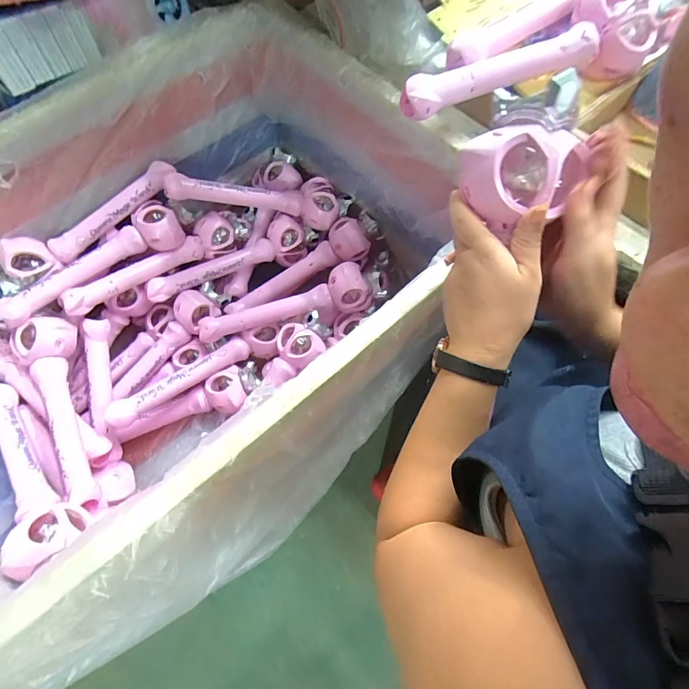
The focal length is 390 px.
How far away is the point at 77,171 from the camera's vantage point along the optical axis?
646 millimetres

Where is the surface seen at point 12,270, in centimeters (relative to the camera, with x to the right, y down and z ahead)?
(-55.3, -12.5, 64.7)

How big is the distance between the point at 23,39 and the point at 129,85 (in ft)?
0.447

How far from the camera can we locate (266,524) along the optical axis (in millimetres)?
524

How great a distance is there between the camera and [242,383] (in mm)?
755

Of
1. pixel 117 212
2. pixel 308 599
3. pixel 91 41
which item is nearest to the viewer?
pixel 91 41

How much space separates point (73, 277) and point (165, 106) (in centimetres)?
33.6

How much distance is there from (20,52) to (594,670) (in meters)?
0.831

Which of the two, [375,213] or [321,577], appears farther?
[321,577]

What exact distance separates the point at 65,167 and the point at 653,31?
0.879 meters

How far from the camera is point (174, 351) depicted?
77.3 centimetres

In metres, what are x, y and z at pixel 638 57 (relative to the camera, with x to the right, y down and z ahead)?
(0.389, -0.380, 0.481)

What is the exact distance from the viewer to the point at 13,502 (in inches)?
23.00

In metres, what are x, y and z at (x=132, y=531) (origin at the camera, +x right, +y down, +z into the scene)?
(-0.188, 0.166, 0.358)

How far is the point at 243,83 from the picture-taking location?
2.242ft

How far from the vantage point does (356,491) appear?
1088 mm

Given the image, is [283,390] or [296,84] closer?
[283,390]

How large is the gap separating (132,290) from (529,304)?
735 millimetres

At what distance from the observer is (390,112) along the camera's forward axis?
21.54 inches

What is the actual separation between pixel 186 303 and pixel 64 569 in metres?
0.486

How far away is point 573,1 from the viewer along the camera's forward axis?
0.503 m

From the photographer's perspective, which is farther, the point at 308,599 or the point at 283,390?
the point at 308,599

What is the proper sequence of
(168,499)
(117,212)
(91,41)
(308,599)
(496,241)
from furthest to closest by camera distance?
(308,599) → (117,212) → (91,41) → (168,499) → (496,241)
